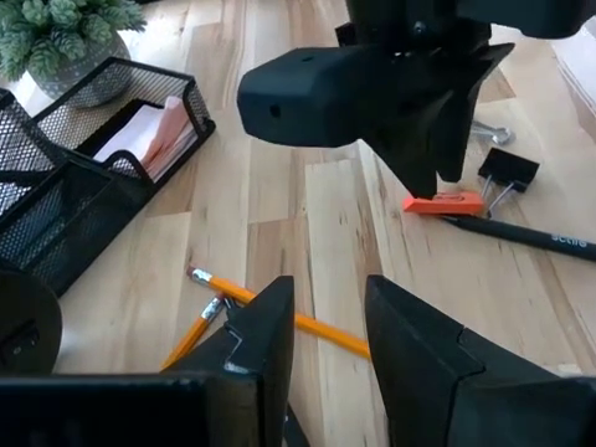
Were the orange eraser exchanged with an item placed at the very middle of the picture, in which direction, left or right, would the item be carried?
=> Right
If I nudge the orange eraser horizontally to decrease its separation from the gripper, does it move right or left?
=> Left
